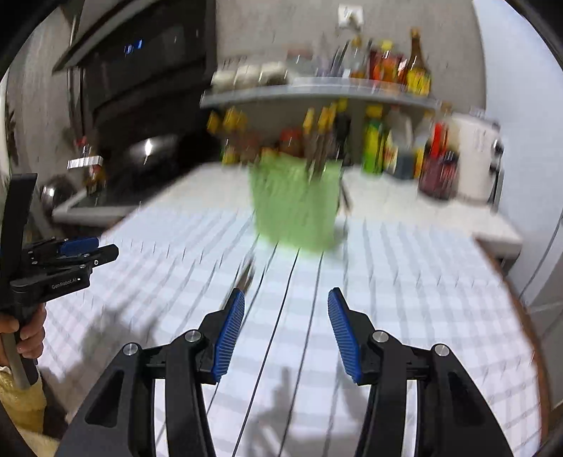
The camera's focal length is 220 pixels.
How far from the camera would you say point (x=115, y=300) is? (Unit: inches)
around 10.5 inches
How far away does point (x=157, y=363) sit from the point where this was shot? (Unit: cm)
around 6.2 centimetres
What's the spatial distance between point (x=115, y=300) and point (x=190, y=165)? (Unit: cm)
around 74.5 centimetres
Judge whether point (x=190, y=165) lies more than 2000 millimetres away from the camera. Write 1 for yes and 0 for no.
0
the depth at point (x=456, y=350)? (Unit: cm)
around 17.0 centimetres
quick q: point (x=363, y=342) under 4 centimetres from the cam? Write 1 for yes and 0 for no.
0
